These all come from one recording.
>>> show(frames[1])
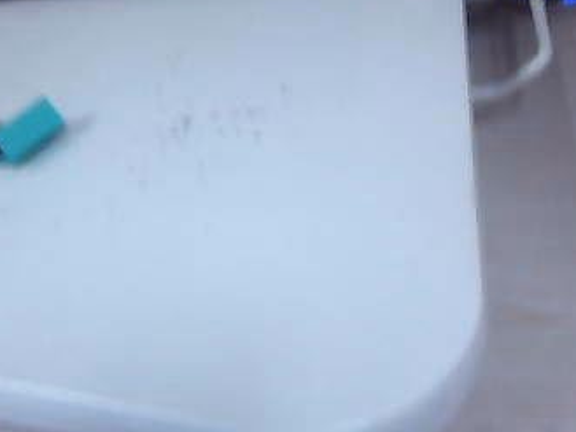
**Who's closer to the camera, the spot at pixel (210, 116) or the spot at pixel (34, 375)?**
Looking at the spot at pixel (210, 116) and the spot at pixel (34, 375), what sits nearer the lens is the spot at pixel (34, 375).

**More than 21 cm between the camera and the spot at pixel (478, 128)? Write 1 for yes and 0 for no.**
1

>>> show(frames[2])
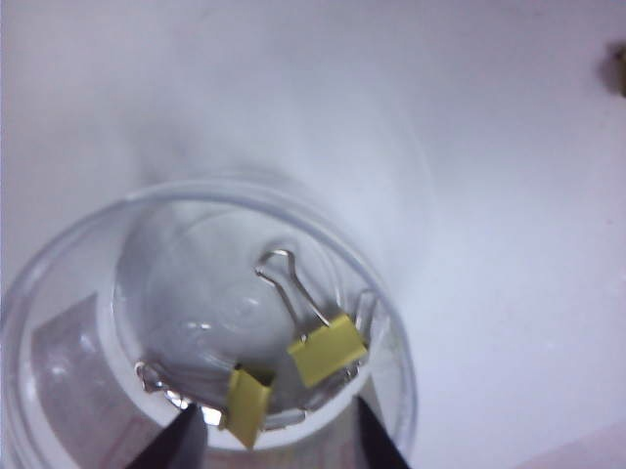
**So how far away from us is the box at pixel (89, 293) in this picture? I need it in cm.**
The estimated depth of the box at pixel (89, 293) from the camera is 15.7 cm.

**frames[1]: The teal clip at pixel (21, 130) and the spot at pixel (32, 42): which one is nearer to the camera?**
Of the teal clip at pixel (21, 130) and the spot at pixel (32, 42), nearest the camera position is the teal clip at pixel (21, 130).

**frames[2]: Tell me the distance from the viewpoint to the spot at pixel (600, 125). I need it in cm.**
Relative to the camera, the spot at pixel (600, 125) sits at a depth of 15.3 cm.

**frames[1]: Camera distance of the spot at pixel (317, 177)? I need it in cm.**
From the lens, the spot at pixel (317, 177) is about 25.3 cm away.

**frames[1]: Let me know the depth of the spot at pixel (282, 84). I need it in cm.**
Seen from the camera, the spot at pixel (282, 84) lies at a depth of 29.6 cm.

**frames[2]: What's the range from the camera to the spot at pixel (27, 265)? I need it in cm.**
The distance between the lens and the spot at pixel (27, 265) is 15.8 cm.

